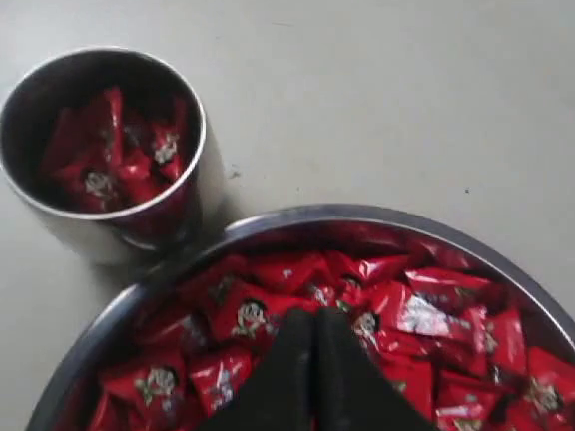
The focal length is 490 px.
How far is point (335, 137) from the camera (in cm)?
26.6
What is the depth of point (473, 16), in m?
0.305
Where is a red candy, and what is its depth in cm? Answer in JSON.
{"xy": [218, 374], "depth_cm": 19.5}
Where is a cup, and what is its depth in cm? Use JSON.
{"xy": [150, 228], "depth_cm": 17.0}
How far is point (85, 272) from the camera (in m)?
0.226
